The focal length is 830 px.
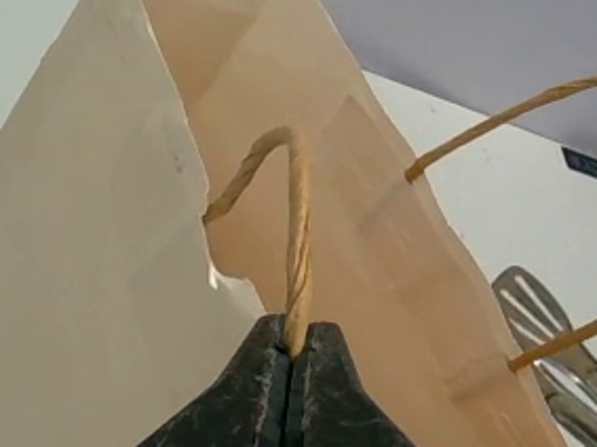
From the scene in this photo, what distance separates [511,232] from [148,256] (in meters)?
0.64

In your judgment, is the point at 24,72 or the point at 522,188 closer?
the point at 24,72

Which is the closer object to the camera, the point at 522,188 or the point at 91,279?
the point at 91,279

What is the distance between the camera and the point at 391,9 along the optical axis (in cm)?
78.3

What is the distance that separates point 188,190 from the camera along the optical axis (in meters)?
0.24

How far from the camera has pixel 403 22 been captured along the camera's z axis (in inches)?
31.54

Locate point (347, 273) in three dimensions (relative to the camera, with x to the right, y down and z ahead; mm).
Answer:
(19, 19, 318)

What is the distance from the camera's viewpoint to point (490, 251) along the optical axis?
80.4 cm

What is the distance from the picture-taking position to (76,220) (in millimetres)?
293

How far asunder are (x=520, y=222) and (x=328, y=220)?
22.87 inches

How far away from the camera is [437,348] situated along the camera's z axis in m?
0.29

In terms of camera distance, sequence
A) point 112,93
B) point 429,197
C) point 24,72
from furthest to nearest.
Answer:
point 24,72 > point 429,197 > point 112,93

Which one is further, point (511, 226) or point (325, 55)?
point (511, 226)

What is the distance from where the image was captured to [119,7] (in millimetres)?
270

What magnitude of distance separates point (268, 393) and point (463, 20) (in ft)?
2.46

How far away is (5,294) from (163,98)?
136mm

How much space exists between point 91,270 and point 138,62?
0.241 ft

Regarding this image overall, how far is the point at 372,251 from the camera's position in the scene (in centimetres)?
30.9

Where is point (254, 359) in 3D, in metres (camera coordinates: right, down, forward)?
(-0.006, 0.020, 0.121)

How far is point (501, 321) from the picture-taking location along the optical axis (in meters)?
0.28

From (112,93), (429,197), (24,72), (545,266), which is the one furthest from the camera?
(545,266)

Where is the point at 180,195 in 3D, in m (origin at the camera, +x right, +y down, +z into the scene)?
(-0.034, -0.008, 0.245)
